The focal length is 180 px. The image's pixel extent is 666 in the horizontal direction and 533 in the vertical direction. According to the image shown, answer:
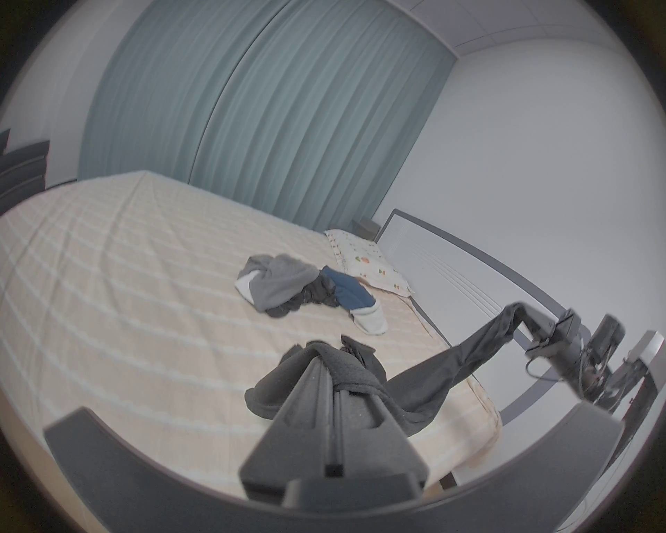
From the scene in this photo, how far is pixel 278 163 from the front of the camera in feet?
4.358

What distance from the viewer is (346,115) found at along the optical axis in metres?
1.241

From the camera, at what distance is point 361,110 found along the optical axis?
4.065ft

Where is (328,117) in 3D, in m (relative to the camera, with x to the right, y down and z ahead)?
(-0.031, -1.224, 1.223)

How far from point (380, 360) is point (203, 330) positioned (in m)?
0.464

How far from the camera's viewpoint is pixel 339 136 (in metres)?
1.326

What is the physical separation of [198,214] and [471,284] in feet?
4.307

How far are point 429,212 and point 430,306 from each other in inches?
25.14

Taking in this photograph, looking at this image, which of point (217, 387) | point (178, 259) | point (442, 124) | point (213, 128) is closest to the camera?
point (217, 387)

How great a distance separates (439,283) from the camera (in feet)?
2.851

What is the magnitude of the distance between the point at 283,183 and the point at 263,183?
170mm

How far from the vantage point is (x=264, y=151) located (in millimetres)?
1249

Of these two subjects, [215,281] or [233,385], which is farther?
[215,281]

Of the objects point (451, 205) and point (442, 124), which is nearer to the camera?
point (451, 205)

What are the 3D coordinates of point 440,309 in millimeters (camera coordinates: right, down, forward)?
(545, 219, 818)

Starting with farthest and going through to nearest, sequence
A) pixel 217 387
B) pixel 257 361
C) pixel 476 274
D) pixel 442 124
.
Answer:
pixel 442 124 → pixel 476 274 → pixel 257 361 → pixel 217 387

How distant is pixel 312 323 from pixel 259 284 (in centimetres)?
18.3

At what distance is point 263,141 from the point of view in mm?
1206

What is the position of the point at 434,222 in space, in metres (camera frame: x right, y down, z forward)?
(0.654, -0.282, 1.045)

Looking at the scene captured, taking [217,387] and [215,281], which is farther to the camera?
[215,281]

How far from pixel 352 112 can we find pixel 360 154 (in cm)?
37.9

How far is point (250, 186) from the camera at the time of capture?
1360mm

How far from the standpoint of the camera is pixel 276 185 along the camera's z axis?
4.634 feet
